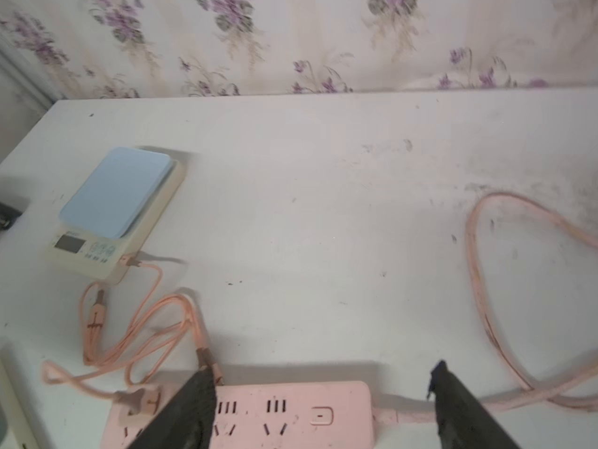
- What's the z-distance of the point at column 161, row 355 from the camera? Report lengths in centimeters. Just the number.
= 34.1
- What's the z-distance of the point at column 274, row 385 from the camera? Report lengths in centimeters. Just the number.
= 26.7
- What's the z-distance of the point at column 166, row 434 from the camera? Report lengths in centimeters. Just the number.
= 7.5
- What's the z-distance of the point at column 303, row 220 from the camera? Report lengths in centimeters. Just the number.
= 37.4
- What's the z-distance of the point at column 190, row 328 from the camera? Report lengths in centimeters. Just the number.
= 34.5
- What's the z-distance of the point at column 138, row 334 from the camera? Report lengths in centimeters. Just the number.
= 36.1
